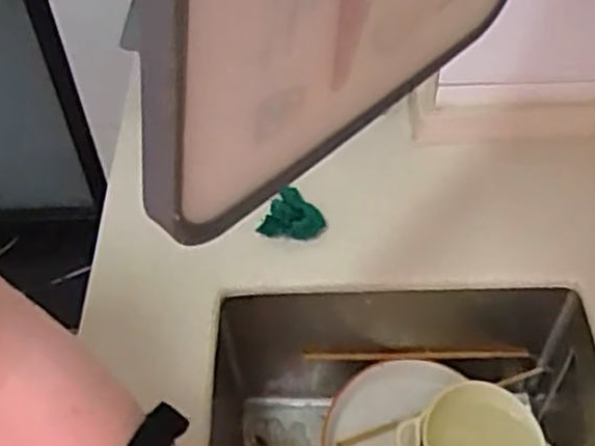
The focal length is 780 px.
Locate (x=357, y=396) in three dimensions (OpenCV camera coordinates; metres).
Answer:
(0.063, 0.182, 0.817)

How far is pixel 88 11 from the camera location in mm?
1013

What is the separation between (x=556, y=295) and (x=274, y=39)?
1.562 ft

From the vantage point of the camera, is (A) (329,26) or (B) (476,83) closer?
(A) (329,26)

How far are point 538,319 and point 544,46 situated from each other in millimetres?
274

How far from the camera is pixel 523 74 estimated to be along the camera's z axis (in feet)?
2.59

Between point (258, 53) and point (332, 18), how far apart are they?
0.06 m

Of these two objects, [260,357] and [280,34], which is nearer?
[280,34]

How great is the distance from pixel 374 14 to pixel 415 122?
40.0cm

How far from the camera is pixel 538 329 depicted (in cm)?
78.8

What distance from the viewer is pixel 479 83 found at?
2.591 ft

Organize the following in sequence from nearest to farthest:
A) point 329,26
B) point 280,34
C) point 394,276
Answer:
point 280,34, point 329,26, point 394,276

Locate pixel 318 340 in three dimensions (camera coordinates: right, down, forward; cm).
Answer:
(2.2, 12.6, 83.6)

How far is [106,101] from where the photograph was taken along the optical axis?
1.14m

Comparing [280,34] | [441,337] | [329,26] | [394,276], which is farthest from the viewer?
[441,337]

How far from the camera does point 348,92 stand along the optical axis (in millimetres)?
459

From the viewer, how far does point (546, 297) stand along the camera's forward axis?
73.3 centimetres

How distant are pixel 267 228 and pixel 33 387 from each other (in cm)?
37.9

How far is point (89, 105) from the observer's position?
3.792 feet

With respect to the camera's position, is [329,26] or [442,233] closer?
[329,26]

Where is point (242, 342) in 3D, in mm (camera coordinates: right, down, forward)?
(-57, 125, 818)

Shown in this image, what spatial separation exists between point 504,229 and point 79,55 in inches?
25.18

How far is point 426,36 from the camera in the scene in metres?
0.49
